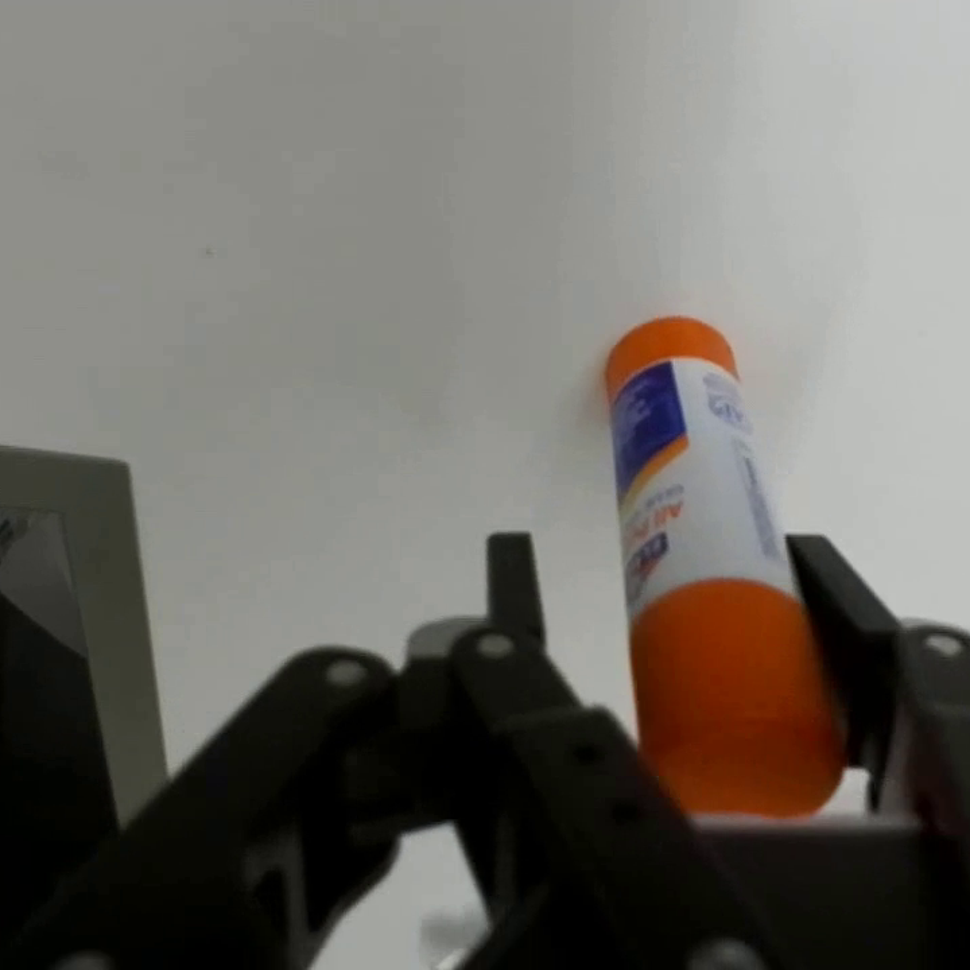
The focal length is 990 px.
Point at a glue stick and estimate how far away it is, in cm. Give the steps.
Position in the image: (714, 540)
Endpoints: (625, 587), (789, 557)
Size in the image = √((789 - 625)² + (587 - 557)²) = 167 px
Physical size ≈ 2.5 cm
Depth = focal length × physical size / size in the image = 990 × 2.5 / 167 = 14.8 cm
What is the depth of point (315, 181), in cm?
19.0
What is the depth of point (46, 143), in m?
0.187
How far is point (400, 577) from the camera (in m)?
0.253
